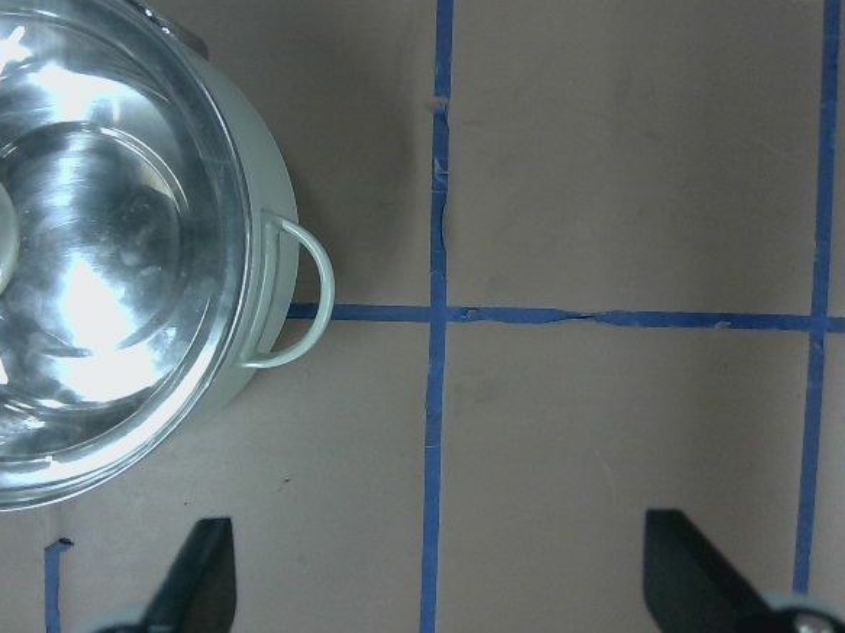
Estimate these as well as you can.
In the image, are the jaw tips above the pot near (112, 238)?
No
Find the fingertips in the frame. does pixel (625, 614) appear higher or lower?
Lower
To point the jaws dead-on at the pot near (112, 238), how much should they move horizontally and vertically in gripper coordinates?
161 millimeters left and 65 millimeters up
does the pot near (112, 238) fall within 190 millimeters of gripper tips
No
